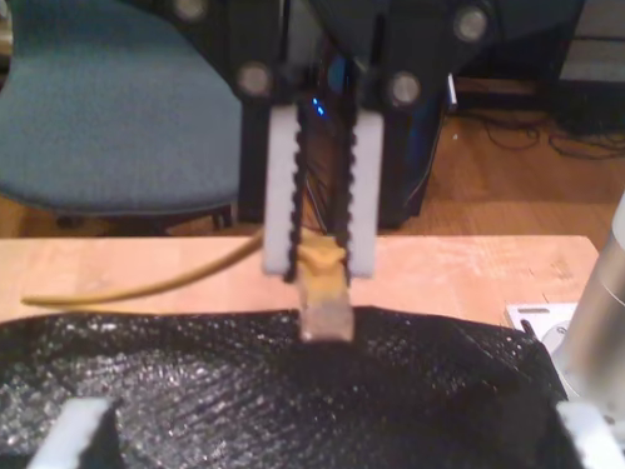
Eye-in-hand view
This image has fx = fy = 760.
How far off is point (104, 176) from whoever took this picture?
1.20 m.
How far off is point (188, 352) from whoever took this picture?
0.50 m.
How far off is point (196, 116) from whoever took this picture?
1.35 m.
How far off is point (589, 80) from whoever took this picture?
2.41 m.
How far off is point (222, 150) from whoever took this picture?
1.28 m.
